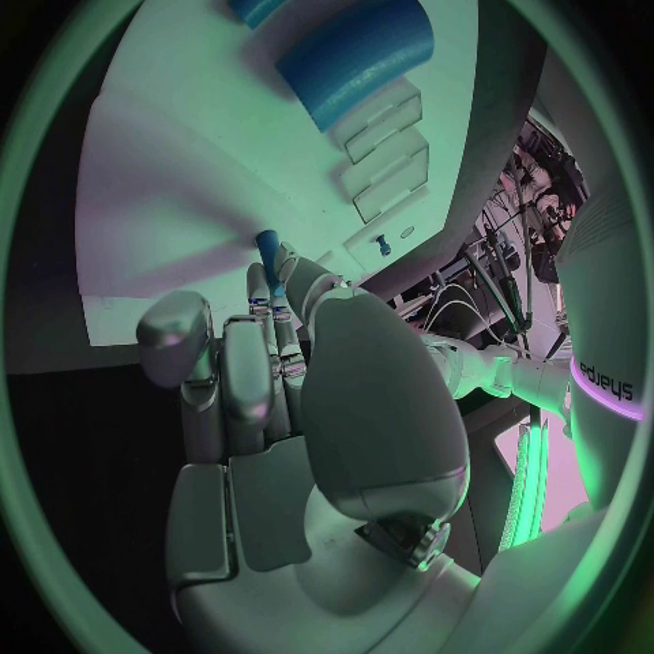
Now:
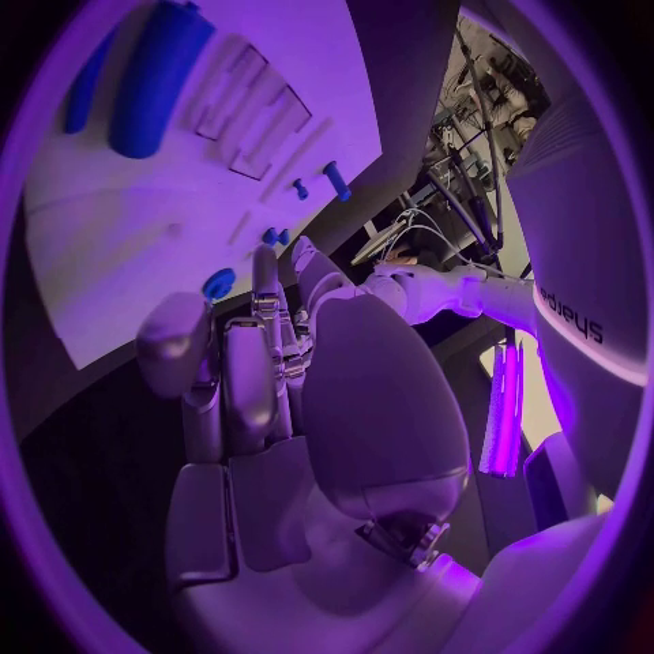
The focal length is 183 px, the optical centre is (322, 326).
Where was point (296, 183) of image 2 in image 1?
[380, 238]
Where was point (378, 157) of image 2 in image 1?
[439, 231]
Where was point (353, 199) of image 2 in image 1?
[404, 267]
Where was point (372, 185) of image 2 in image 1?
[423, 257]
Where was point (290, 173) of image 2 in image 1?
[381, 227]
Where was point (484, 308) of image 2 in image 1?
[514, 388]
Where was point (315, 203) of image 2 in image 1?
[383, 263]
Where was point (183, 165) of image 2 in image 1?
[305, 171]
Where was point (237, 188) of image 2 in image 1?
[334, 224]
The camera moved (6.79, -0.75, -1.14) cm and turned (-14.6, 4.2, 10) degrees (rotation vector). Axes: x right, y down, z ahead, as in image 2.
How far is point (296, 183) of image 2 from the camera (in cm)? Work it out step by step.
In image 1: (380, 238)
Lens distortion: too large to triangulate
Depth by eye ≈ 19.4 cm
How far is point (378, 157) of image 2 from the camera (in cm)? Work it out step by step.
In image 1: (439, 231)
Lens distortion: too large to triangulate
Depth by eye ≈ 26.3 cm
